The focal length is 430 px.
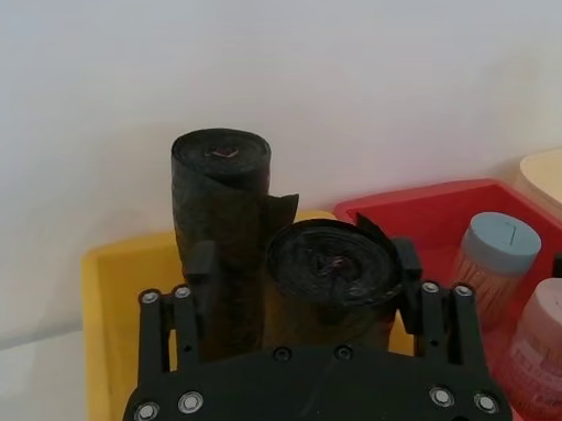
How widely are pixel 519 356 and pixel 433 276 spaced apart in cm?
12.1

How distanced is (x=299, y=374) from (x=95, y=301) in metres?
0.196

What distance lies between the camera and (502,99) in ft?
1.281

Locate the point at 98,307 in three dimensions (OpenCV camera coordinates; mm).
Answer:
(-108, 58, 259)

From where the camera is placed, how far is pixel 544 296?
27.1cm

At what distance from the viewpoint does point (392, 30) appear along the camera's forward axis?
0.986 feet

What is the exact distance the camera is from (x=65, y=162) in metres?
0.271

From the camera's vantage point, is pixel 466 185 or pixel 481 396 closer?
pixel 481 396

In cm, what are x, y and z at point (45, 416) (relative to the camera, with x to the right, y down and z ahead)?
(-15.1, 13.2, 27.9)

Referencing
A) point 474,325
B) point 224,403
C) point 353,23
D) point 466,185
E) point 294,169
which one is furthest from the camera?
point 466,185

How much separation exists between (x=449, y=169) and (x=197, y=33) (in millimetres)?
273

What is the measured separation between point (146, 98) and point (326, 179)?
0.158 meters

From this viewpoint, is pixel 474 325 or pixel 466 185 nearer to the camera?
pixel 474 325

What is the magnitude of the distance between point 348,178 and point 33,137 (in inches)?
9.15

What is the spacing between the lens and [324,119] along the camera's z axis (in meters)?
0.326

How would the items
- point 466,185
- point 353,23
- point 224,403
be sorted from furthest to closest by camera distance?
point 466,185, point 353,23, point 224,403

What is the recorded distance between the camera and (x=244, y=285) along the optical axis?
218 millimetres

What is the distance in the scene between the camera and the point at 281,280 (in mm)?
152

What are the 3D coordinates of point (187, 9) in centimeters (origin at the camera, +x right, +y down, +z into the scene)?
(-5.3, -11.5, 24.7)

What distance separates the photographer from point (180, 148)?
0.213 metres

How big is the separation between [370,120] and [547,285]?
0.171m

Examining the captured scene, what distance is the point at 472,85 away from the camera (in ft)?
1.191
